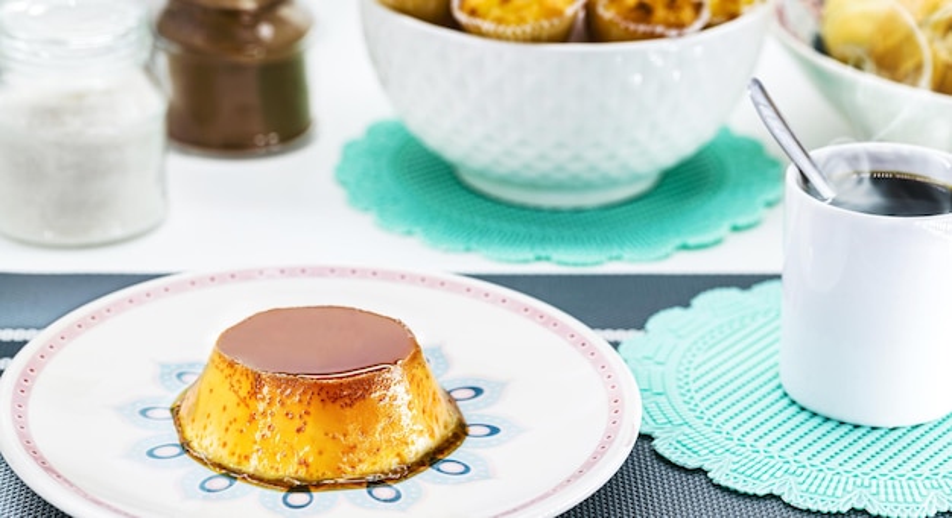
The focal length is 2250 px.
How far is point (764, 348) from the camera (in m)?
0.836
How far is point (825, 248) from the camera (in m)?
0.766
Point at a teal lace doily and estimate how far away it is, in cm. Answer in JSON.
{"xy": [555, 233], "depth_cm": 95.8}
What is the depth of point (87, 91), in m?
0.936
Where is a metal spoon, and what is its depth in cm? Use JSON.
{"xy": [788, 140], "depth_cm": 78.0}
